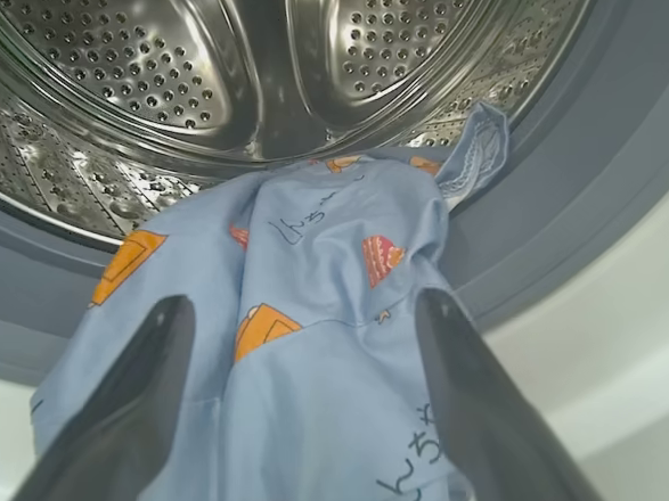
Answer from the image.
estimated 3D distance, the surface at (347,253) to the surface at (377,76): 12.8 inches
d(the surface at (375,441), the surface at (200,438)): 2.1 inches
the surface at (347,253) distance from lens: 7.7 inches
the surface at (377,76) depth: 19.0 inches
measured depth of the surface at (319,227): 8.0 inches
